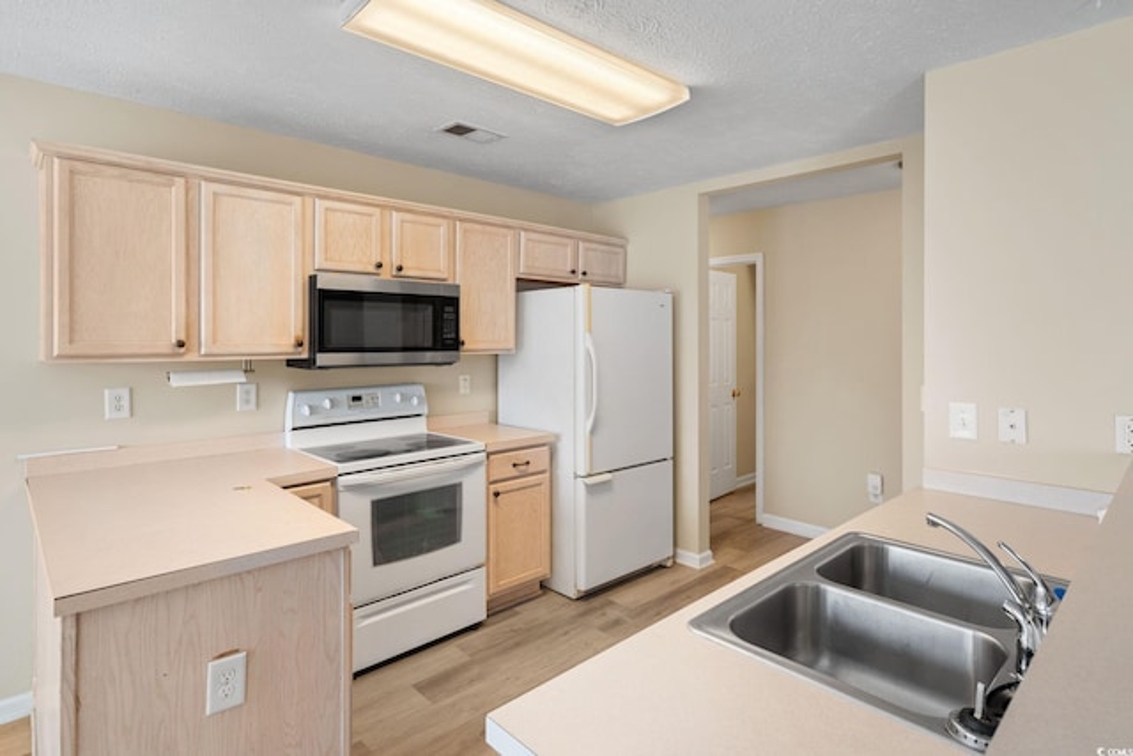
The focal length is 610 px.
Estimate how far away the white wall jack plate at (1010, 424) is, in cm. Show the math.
Edge pixels: (1013, 408), (1013, 444)
Physical span ≈ 11.4 cm
Span in the image = 444 - 408 = 36 px
Distance = focal length · physical span / span in the image = 610 · 11.4 / 36 = 193.2 cm
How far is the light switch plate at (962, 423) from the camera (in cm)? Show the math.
Edge pixels: (962, 402), (962, 439)
Physical span ≈ 12.6 cm
Span in the image = 439 - 402 = 37 px
Distance = focal length · physical span / span in the image = 610 · 12.6 / 37 = 207.7 cm
